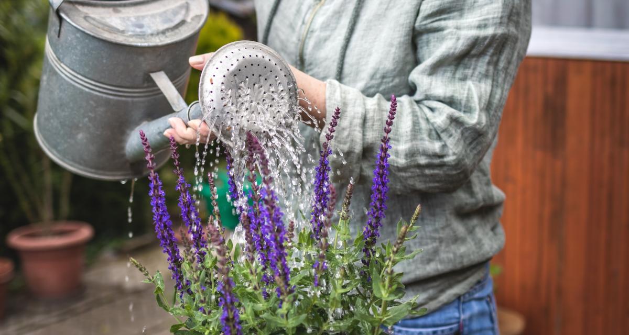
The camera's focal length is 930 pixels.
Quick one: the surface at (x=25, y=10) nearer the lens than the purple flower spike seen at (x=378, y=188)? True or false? False
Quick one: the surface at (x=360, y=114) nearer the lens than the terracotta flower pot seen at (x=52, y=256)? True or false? True
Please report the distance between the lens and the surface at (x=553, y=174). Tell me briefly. Looks like 215 centimetres.
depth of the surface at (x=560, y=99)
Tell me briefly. 213 centimetres or so.
